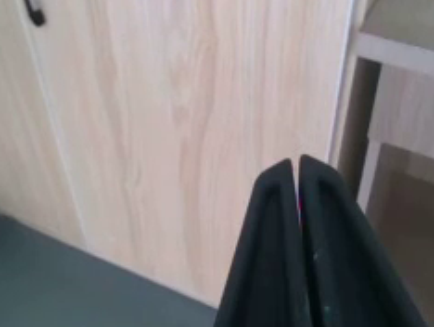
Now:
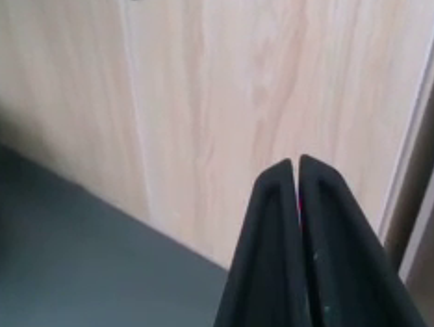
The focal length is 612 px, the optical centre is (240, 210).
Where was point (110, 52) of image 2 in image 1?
[22, 82]
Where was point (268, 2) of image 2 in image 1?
[176, 21]
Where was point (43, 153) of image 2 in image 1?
out of view
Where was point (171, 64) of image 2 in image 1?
[86, 89]
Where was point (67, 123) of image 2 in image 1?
out of view
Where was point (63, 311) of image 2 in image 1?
out of view
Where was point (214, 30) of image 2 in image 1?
[125, 53]
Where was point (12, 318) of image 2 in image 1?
out of view
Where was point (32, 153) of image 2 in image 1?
out of view
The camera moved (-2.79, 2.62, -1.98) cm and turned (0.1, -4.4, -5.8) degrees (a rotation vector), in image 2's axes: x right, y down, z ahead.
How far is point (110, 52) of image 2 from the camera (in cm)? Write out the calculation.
In image 1: (22, 82)
Lens distortion: small
Corrected for the turn = (22, 82) rotated by (-0.1, 4.4, 5.8) degrees = (87, 68)
Disparity in x = 87 − 110 = -23 px
Pixels from centre = 87 − 240 = -153 px
Depth = (focal length × move right − pixels from centre × move ahead) ÷ disparity = (612 × (-2.79) − (-153) × (-1.98)) ÷ (-23) = (-1707.48 − 302.94) ÷ (-23) = -2010.42 ÷ (-23) = 87.4 cm
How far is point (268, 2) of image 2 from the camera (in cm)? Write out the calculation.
In image 1: (176, 21)
Lens distortion: small
Corrected for the turn = (176, 21) rotated by (-0.1, 4.4, 5.8) degrees = (242, 20)
Disparity in x = 242 − 268 = -26 px
Pixels from centre = 242 − 240 = 2 px
Depth = (focal length × move right − pixels from centre × move ahead) ÷ disparity = (612 × (-2.79) − 2 × (-1.98)) ÷ (-26) = (-1707.48 − (-3.96)) ÷ (-26) = -1703.52 ÷ (-26) = 65.5 cm
